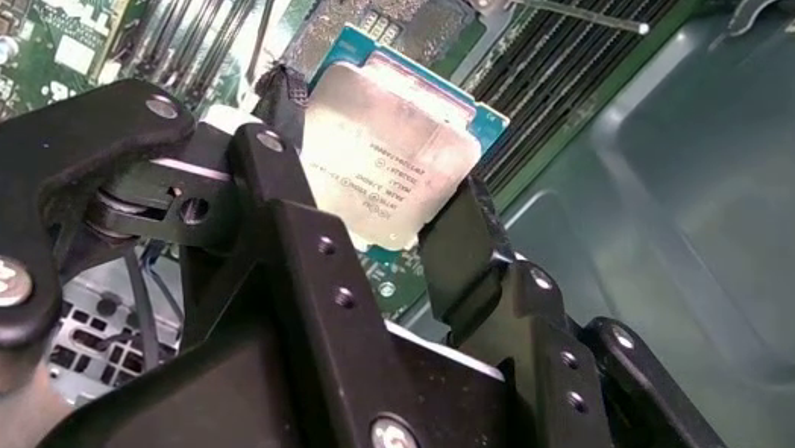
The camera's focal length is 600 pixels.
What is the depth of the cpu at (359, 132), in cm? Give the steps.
True span ~ 4.3 cm
Edge pixels: (308, 99), (452, 192)
Span in pixels = sqrt((452 - 308)**2 + (192 - 99)**2) = 171 px
Distance = focal length * true span / span in pixels = 600 * 4.3 / 171 = 15.1 cm
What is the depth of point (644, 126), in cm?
21.9
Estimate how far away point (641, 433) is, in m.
0.104
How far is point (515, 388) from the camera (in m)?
0.092
